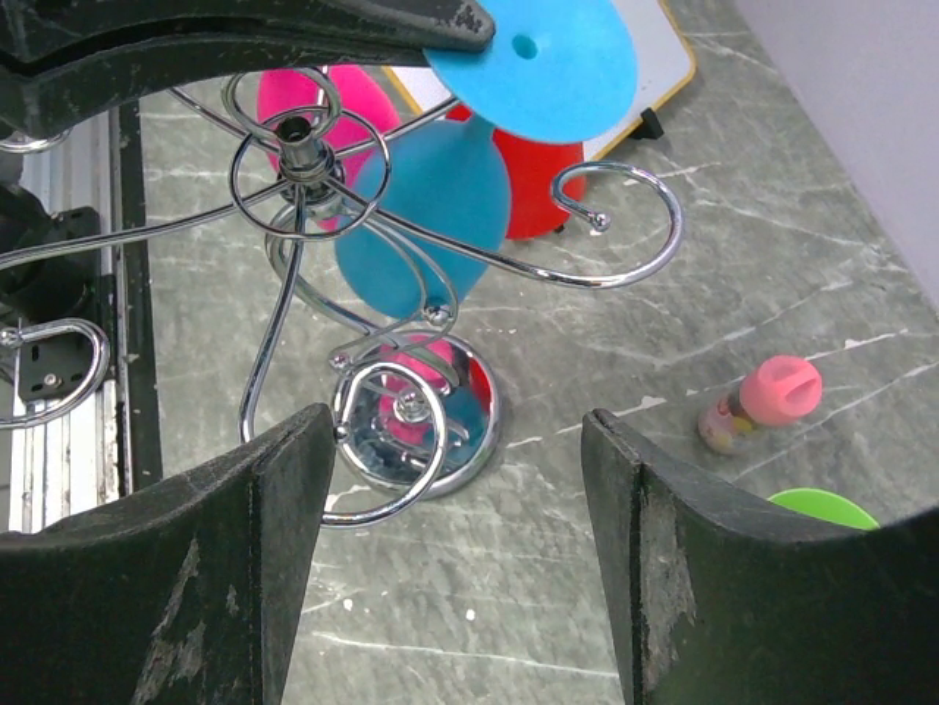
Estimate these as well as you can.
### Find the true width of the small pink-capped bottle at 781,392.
Roughly 0.036 m.

